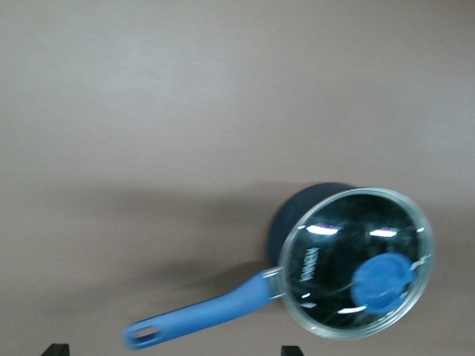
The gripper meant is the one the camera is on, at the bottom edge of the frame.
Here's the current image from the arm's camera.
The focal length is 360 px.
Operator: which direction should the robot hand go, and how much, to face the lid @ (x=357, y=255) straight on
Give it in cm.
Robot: right 17, then up 1
